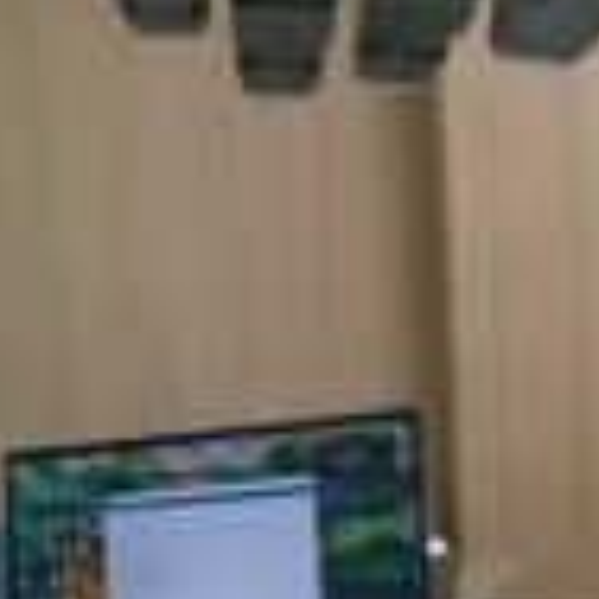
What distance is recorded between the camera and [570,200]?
2.686 m

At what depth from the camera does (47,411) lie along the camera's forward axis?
8.966 ft

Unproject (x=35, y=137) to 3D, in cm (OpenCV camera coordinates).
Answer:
(-83.8, -38.3, 277.6)

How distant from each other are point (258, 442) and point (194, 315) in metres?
1.712

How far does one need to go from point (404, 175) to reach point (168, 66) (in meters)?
0.787

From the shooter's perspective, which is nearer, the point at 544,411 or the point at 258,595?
the point at 258,595

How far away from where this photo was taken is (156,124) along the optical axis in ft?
9.187

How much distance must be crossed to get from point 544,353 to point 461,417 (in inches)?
11.29

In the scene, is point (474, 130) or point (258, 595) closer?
point (258, 595)

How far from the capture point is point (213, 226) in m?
2.796

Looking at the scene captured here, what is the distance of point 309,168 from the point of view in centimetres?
282.3

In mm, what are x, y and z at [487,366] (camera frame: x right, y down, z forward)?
(557, 156, 2641)

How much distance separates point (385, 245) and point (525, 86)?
1.782ft

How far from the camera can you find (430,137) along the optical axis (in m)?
2.852

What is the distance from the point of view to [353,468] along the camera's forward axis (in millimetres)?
1078

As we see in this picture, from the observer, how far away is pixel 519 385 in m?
2.644

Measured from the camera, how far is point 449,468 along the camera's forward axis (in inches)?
106.04

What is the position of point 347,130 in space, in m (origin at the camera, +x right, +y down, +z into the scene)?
(0.147, -0.394, 2.835)

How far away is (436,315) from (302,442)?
1.792 meters

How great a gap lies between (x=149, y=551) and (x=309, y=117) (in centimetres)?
187.7

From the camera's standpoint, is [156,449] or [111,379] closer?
[156,449]
